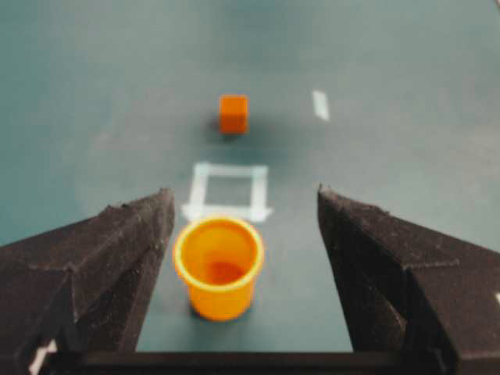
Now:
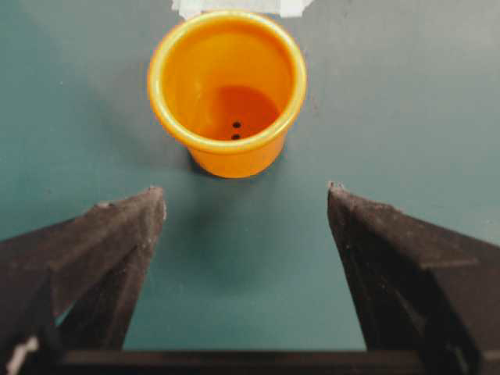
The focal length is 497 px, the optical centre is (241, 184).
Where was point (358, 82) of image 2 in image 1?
[298, 262]
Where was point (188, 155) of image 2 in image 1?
[189, 306]
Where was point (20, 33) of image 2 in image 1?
hidden
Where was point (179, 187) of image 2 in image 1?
[182, 326]
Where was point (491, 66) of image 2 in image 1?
hidden
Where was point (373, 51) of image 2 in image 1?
[307, 243]
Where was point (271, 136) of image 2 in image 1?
[244, 281]
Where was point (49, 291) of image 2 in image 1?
on the gripper
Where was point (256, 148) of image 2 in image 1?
[233, 290]
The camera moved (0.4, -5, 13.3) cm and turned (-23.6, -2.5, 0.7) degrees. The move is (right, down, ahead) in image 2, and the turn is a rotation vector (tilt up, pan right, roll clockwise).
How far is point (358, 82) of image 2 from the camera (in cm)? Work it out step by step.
Match in image 1: (298, 262)
Lens distortion: small
Corrected for the turn = (298, 262) rotated by (23.6, 2.5, -0.7) degrees = (322, 53)
Parallax in x = 322 - 358 = -36 px
Pixels from centre = 322 - 241 = 81 px
Depth = (focal length * move right - pixels from centre * move ahead) / parallax = (497 * 0.4 - 81 * 13.3) / (-36) = (198.8 - 1077.3) / (-36) = -878.5 / (-36) = 24.4 cm
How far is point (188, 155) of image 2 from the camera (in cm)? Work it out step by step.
Match in image 1: (189, 306)
Lens distortion: small
Corrected for the turn = (189, 306) rotated by (23.6, 2.5, -0.7) degrees = (212, 98)
Parallax in y = 98 - 155 = -57 px
Pixels from centre = 98 - 184 = -86 px
Depth = (focal length * move down - pixels from centre * move ahead) / parallax = (497 * (-5) - (-86) * 13.3) / (-57) = (-2485 - (-1143.8)) / (-57) = -1341.2 / (-57) = 23.5 cm
